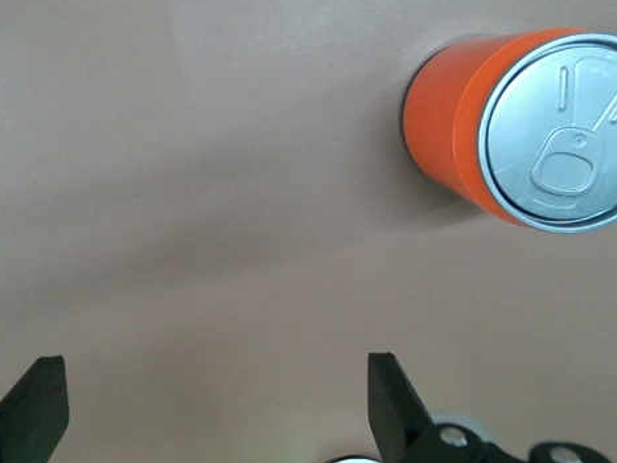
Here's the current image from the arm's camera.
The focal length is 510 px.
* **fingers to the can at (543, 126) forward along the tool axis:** 25.7 cm
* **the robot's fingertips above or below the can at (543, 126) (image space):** Below
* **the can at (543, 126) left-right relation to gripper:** Right
